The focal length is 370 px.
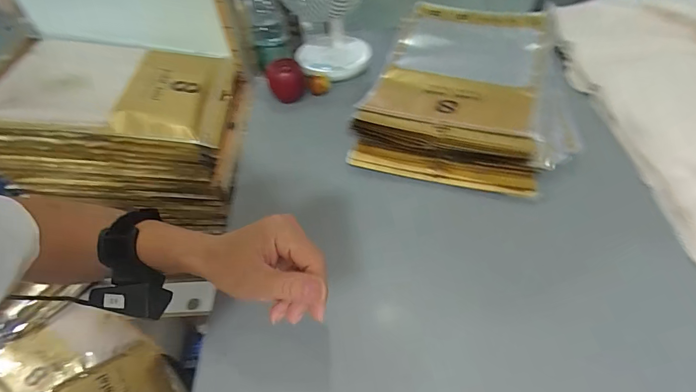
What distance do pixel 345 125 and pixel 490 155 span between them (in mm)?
218

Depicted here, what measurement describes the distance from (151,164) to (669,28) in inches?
33.83

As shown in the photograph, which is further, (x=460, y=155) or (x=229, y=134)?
(x=229, y=134)

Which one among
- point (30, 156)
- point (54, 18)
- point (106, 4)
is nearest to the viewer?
point (30, 156)

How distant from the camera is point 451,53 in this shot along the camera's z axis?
2.155ft

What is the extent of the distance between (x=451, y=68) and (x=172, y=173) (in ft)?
1.68

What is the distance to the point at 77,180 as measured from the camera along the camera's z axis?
1.901ft

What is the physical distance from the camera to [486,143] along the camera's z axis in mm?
464

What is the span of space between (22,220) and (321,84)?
448 mm

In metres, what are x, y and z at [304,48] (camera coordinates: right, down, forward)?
(-0.081, -0.274, 0.681)

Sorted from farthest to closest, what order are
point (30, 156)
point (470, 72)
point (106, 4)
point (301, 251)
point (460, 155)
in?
point (106, 4) → point (470, 72) → point (30, 156) → point (460, 155) → point (301, 251)

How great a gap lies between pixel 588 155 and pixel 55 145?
0.74 meters

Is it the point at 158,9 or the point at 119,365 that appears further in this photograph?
the point at 119,365

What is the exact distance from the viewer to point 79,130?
51.6cm

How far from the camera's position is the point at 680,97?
0.50 meters

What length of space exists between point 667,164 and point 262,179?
1.733 ft

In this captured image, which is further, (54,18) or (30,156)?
(54,18)

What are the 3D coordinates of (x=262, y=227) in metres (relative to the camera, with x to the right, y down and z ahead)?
(-0.071, 0.026, 0.304)

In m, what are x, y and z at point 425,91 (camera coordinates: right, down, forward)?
(0.124, -0.168, 0.587)

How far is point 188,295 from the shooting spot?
833mm

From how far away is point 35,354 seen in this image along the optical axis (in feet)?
2.86

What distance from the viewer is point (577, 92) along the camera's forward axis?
0.57 metres

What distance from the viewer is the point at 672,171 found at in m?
0.45
